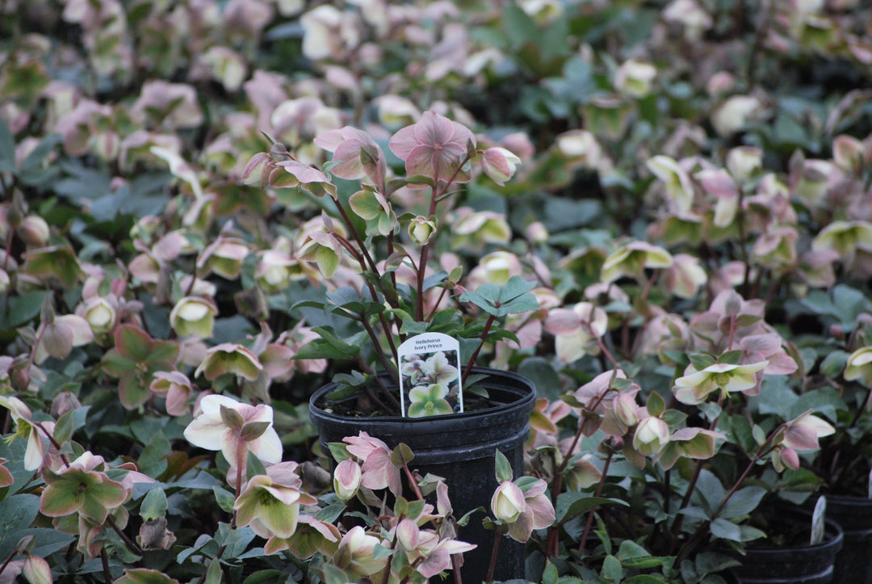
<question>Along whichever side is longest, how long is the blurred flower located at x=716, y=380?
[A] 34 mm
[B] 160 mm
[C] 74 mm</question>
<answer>[C] 74 mm</answer>
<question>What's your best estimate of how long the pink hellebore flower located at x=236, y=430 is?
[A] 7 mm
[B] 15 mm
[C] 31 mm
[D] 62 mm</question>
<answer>[D] 62 mm</answer>
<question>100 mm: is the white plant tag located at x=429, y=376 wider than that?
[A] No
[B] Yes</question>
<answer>[A] No</answer>
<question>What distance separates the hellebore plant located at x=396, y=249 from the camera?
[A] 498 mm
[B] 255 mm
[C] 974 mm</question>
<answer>[C] 974 mm</answer>
